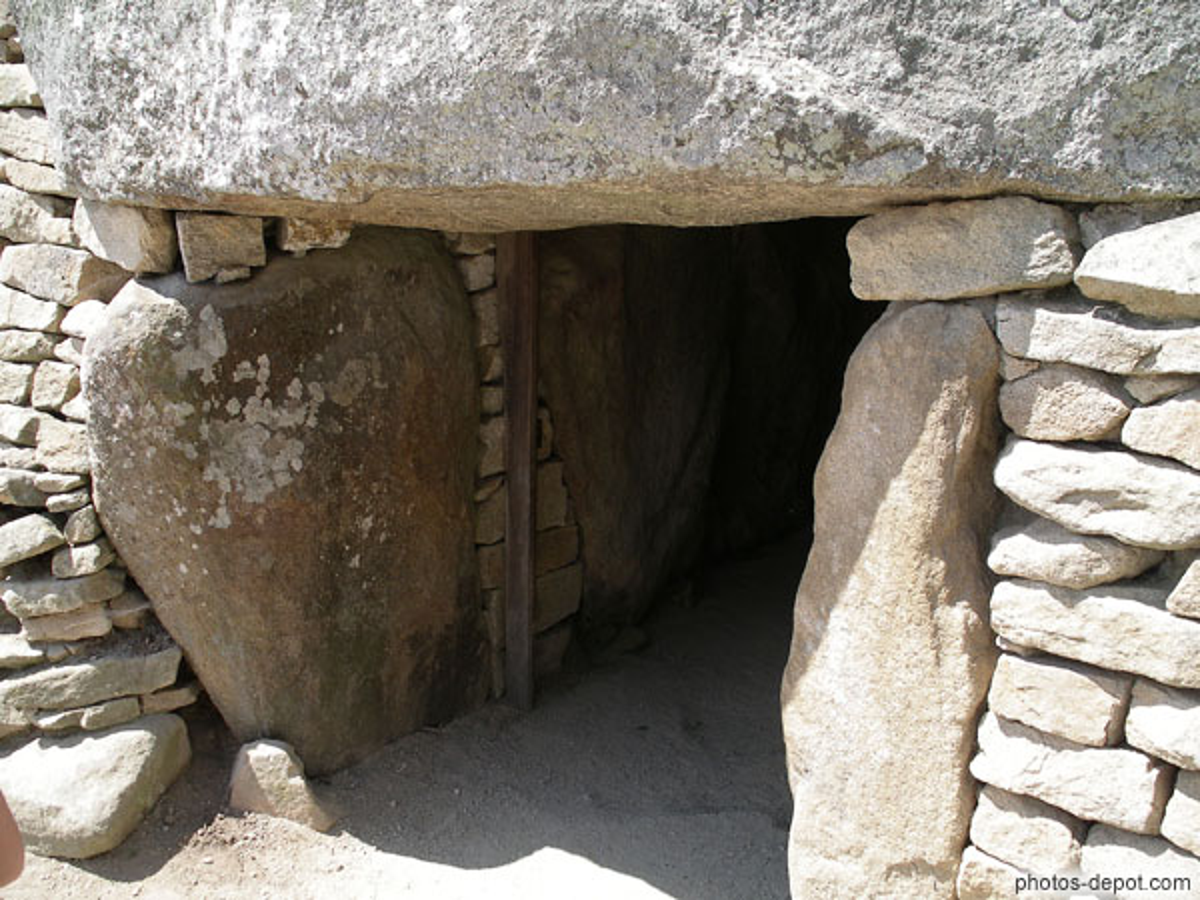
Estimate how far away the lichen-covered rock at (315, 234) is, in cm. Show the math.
Edge pixels: (277, 228), (350, 235)
Actual span ≈ 18.2 cm
Span in pixels = √((350 - 277)² + (235 - 228)²) = 73 px
Focal length ≈ 1280 px
Distance = focal length · actual span / span in pixels = 1280 · 18.2 / 73 = 319.1 cm
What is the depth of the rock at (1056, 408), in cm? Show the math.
Edge pixels: (998, 405), (1129, 405)
Actual span ≈ 26.2 cm
Span in pixels = 1129 - 998 = 131 px
Distance = focal length · actual span / span in pixels = 1280 · 26.2 / 131 = 256.0 cm
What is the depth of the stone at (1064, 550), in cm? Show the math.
Edge pixels: (995, 534), (1159, 564)
Actual span ≈ 33.6 cm
Span in pixels = √((1159 - 995)² + (564 - 534)²) = 167 px
Distance = focal length · actual span / span in pixels = 1280 · 33.6 / 167 = 257.5 cm
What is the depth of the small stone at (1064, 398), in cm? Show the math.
Edge pixels: (998, 405), (1129, 405)
Actual span ≈ 26.2 cm
Span in pixels = 1129 - 998 = 131 px
Distance = focal length · actual span / span in pixels = 1280 · 26.2 / 131 = 256.0 cm
